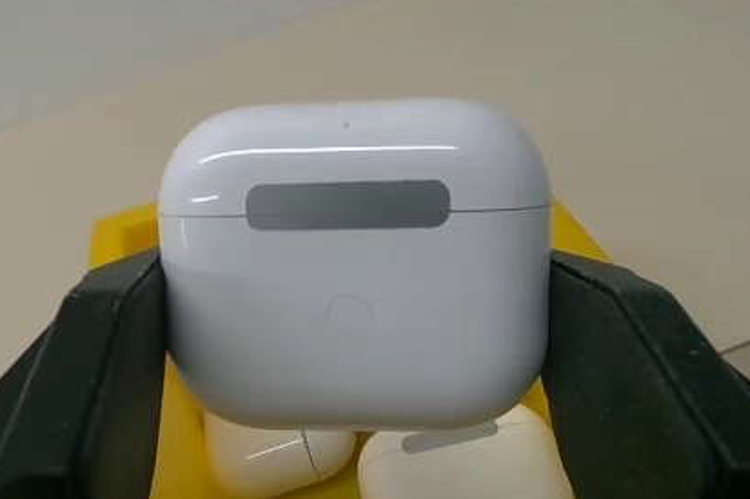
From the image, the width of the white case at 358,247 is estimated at 0.047m.
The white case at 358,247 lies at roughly 0.086m from the camera.
